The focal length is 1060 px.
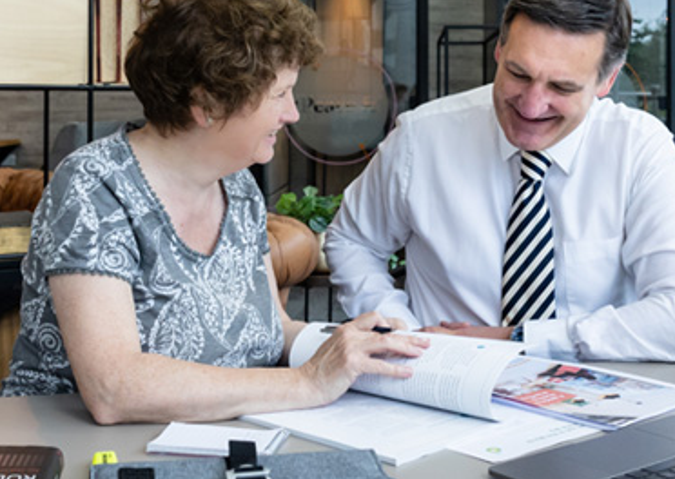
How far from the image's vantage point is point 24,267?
1710 millimetres

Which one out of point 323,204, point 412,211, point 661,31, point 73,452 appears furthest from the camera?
point 661,31

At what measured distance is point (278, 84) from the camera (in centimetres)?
171

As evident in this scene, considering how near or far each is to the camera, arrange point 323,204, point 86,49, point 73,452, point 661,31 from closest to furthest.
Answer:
point 73,452
point 86,49
point 323,204
point 661,31

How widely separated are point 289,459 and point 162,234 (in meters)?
0.60

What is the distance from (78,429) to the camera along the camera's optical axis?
4.63ft

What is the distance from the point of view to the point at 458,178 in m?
2.27

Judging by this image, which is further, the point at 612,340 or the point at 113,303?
the point at 612,340

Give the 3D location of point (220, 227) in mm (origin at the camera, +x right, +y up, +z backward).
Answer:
(-199, 20, -1792)

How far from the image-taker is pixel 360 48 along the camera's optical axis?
307 inches

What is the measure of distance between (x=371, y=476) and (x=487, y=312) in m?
1.18

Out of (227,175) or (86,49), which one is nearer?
(227,175)

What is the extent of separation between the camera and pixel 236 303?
1750 mm

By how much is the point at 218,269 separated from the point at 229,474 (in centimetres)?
71

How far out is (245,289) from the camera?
1.78m

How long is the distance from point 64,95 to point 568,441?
8.11 m

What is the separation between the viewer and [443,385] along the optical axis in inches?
57.7

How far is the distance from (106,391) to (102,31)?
215 centimetres

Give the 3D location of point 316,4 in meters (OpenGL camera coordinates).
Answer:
(-0.15, 1.71, -7.66)

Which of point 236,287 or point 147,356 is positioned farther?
point 236,287

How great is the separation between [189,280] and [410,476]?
584 mm

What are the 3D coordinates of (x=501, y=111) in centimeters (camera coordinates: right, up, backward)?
(33, 26, -216)

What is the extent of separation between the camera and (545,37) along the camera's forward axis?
81.3 inches
